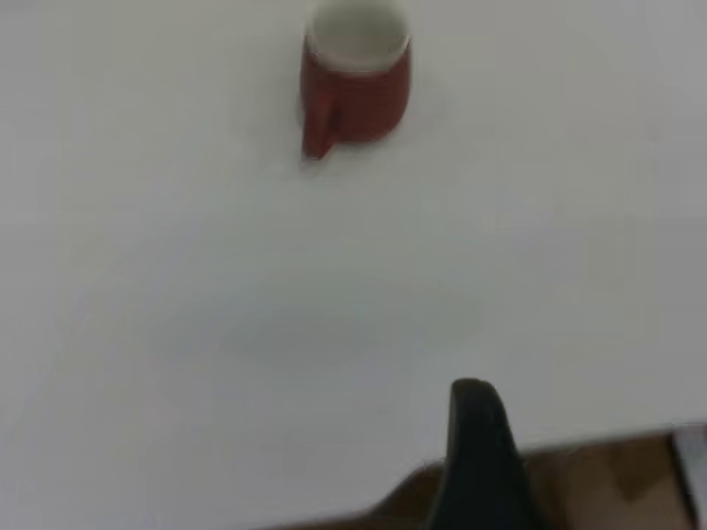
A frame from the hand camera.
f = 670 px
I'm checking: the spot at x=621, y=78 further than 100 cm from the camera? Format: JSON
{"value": false}
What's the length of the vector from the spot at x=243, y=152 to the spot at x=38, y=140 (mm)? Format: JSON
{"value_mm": 166}
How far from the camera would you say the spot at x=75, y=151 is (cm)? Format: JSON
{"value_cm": 55.4}
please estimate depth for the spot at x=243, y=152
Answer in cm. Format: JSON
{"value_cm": 56.1}
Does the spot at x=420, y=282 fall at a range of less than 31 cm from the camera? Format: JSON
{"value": false}
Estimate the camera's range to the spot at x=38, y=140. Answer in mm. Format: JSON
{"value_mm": 557}
